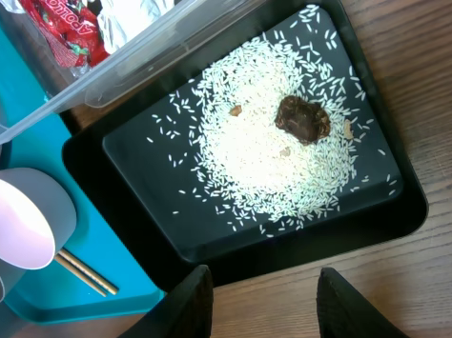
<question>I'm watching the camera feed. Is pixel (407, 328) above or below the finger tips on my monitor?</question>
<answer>In the picture, pixel (407, 328) is below the finger tips.</answer>
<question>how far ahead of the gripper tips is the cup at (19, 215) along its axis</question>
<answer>The gripper's remaining advance to be level with the cup at (19, 215) is 21.8 cm.</answer>
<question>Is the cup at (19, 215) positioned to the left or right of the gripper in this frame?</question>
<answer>The lateral correction needed for the cup at (19, 215) is to the left.</answer>
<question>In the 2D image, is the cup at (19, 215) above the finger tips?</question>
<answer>Yes.</answer>
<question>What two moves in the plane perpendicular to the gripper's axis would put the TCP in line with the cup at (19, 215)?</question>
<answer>The alignment correction needed for the cup at (19, 215) in gripper coordinates is 27.5 cm to the left and 11.8 cm down.</answer>
